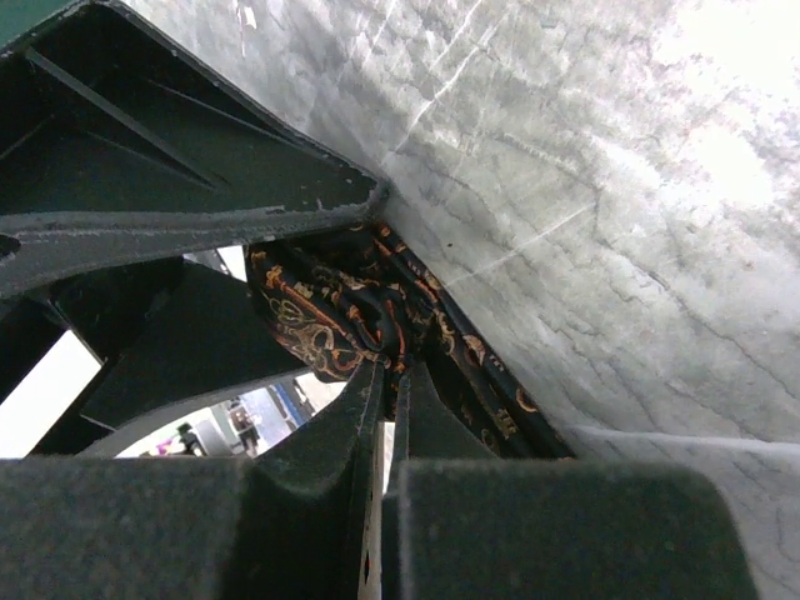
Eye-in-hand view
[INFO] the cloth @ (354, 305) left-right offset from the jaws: 0.4 inches left
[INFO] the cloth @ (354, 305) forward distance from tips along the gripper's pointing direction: 0.3 inches
